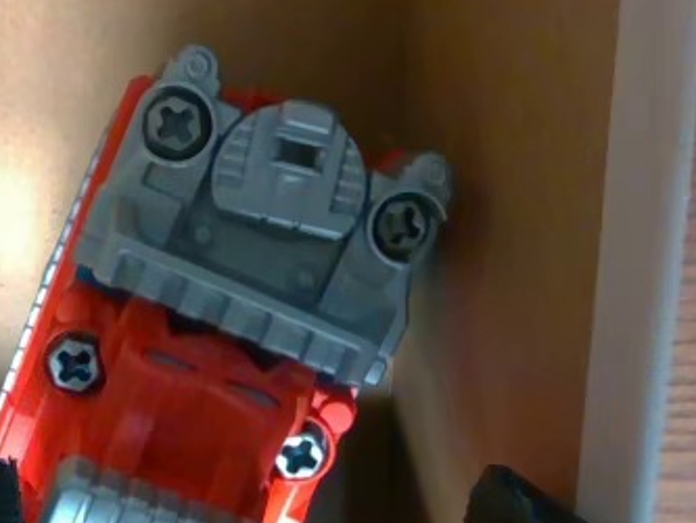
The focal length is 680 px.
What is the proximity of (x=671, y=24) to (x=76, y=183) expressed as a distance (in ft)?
0.412

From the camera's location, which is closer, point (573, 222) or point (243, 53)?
point (573, 222)

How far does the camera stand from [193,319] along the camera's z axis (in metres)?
0.104

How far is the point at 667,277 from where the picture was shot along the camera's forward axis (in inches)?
3.13

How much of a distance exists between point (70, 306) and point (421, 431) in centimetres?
8.0

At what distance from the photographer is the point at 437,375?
13.6 centimetres

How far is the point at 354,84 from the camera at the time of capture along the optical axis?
0.538 feet

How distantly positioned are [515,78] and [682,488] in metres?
0.143

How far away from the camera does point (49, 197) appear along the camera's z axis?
154mm

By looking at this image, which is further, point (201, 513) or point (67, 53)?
point (67, 53)

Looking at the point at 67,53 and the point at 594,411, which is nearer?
the point at 594,411

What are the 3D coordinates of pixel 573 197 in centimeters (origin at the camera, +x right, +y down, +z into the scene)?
(2.7, -0.8, 8.7)

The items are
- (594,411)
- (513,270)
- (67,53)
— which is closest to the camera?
(594,411)

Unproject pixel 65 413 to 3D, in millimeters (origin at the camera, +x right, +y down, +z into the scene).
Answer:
(-45, 24, 102)

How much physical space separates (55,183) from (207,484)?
0.088 metres

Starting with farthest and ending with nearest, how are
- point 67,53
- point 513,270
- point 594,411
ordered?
point 67,53, point 513,270, point 594,411

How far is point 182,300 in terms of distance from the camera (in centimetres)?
10.1

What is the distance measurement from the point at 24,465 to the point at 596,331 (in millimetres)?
85

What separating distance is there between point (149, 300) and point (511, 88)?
63mm

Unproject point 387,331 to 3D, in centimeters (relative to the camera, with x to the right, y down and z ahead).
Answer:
(0.6, 1.1, 10.9)

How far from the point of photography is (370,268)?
4.27 inches

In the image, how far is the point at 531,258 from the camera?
9.7 centimetres

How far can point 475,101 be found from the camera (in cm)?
12.1
